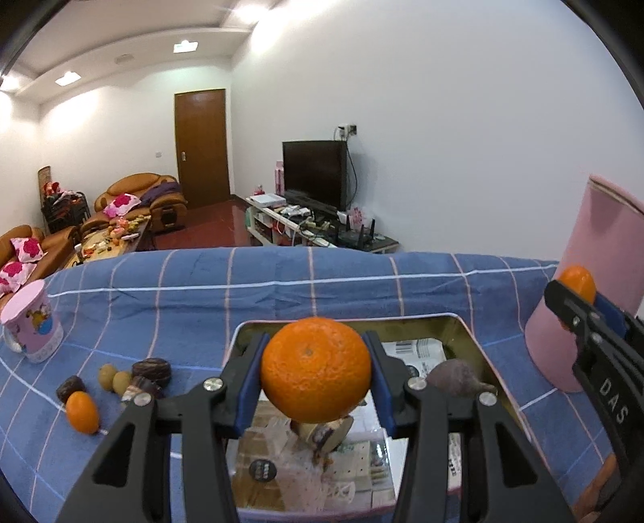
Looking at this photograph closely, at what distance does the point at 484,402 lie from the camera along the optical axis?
0.060 metres

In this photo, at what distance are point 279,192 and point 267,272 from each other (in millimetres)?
2170

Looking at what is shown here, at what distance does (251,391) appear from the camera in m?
0.080

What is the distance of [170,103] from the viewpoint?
9.083 ft

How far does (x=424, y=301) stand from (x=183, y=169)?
430.6cm

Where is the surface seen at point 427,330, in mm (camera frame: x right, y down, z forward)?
(109, 54, 217)

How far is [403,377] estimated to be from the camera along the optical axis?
0.080 m

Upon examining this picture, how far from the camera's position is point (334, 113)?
4.823 feet

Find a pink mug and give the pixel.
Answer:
(30, 322)

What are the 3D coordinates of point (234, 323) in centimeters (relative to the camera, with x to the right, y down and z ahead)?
(-8.1, 4.9, 23.8)

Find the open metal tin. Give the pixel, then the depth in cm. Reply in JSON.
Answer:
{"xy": [483, 354], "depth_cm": 15.5}

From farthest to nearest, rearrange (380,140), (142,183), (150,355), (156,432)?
(142,183)
(380,140)
(150,355)
(156,432)

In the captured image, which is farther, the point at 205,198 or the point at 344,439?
the point at 205,198

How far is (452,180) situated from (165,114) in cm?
417.5

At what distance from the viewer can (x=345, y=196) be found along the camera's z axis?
4.811 ft

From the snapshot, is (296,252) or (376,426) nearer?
(376,426)

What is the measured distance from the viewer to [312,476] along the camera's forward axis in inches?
4.94

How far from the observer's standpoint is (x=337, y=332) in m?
0.097

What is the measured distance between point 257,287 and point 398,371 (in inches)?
7.55

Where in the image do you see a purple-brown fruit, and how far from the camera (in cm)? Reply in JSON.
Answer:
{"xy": [453, 376], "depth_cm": 14.2}
